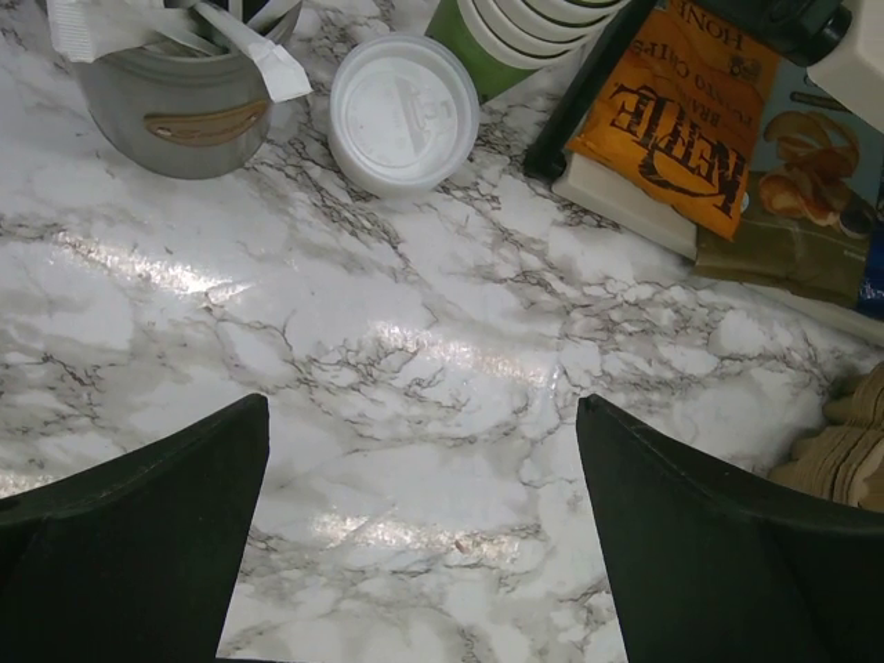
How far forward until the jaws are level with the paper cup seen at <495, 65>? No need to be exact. 26 cm
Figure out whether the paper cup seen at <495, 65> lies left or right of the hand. right
